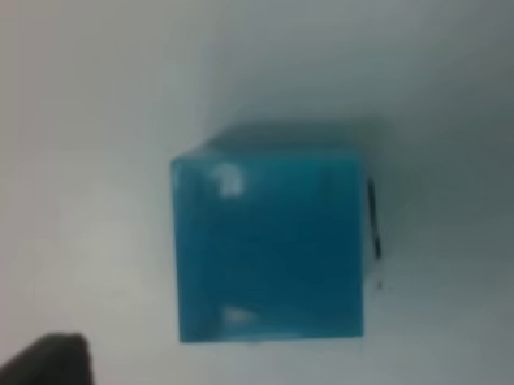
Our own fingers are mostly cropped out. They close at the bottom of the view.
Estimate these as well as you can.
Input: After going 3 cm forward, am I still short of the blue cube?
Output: yep
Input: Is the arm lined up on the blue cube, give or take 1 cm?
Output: nope
